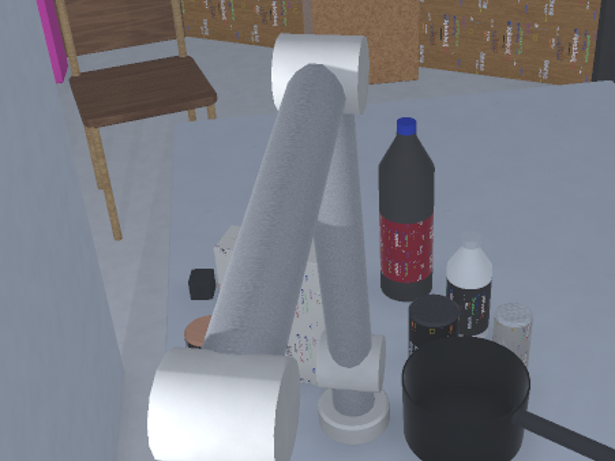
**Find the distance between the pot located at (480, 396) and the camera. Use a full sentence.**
The distance between the lens and the pot located at (480, 396) is 1.24 m.

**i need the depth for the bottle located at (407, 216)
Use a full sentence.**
The distance between the lens and the bottle located at (407, 216) is 1.34 m.

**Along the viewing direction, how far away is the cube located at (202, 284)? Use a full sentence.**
In camera coordinates, the cube located at (202, 284) has a depth of 1.46 m.

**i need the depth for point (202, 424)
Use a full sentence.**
The depth of point (202, 424) is 0.55 m.

